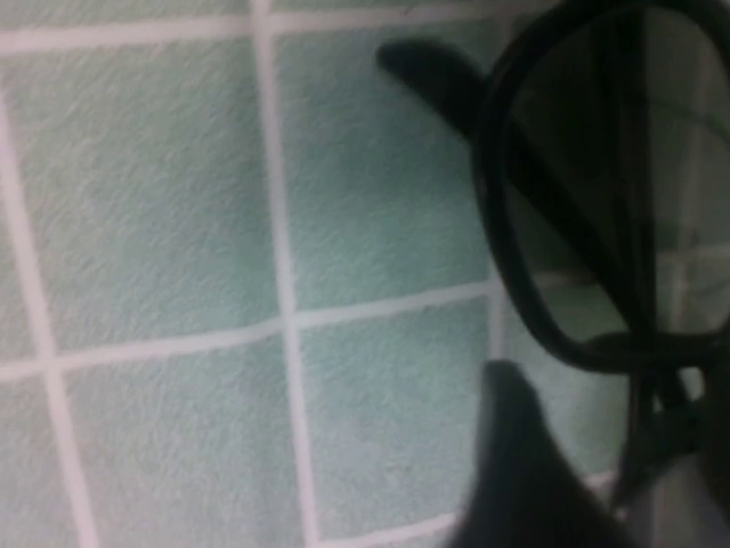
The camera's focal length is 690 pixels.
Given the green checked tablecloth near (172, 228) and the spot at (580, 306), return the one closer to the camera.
The green checked tablecloth near (172, 228)
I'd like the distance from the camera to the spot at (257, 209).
About 0.114 m
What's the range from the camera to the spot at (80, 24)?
About 0.098 m
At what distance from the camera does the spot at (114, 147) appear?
About 0.105 m
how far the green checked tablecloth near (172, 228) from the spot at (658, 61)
About 0.087 m
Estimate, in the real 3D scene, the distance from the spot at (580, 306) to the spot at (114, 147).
About 0.087 m
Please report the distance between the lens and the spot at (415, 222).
About 0.123 m
